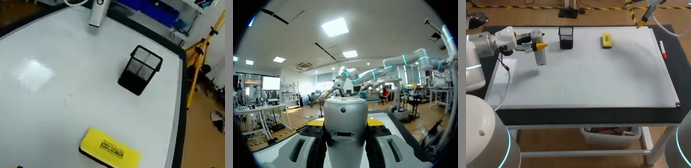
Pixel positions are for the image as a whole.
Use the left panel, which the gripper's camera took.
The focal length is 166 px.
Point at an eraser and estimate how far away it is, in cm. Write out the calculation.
Location: (108, 149)
Opposite edges: (83, 137), (138, 167)
Span in pixels = sqrt((138 - 83)^2 + (167 - 137)^2) = 63 px
True span ≈ 11.5 cm
Depth = focal length * true span / span in pixels = 166 * 11.5 / 63 = 30.3 cm
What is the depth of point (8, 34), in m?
0.419
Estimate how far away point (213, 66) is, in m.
2.324
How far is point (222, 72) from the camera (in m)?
2.318
